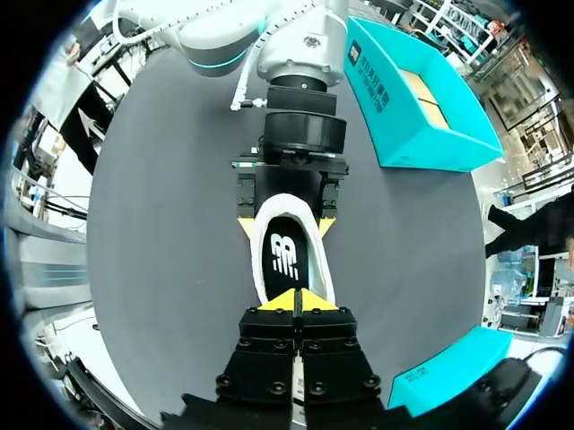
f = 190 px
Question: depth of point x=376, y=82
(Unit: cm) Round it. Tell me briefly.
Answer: Point x=376, y=82 has a depth from the camera of 24 cm.

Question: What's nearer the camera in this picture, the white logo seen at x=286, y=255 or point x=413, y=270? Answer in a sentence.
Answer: Measured from the camera, the closer of the white logo seen at x=286, y=255 and point x=413, y=270 is the white logo seen at x=286, y=255.

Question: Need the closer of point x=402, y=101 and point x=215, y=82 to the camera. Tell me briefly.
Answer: Depth-wise, of point x=402, y=101 and point x=215, y=82, the nearer is point x=402, y=101.

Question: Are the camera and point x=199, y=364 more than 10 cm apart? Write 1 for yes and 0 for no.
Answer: 1

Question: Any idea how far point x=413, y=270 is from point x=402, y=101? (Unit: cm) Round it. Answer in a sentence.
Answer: A straight line from point x=413, y=270 to point x=402, y=101 would be 27 cm long.

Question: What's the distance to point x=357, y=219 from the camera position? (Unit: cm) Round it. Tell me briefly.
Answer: The camera sees point x=357, y=219 at a depth of 28 cm.

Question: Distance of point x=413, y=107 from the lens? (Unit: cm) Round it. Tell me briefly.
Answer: Along the camera's viewing axis, point x=413, y=107 is 18 cm out.

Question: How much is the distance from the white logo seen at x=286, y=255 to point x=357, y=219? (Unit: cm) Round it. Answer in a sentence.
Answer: The distance separating the white logo seen at x=286, y=255 and point x=357, y=219 is roughly 13 cm.

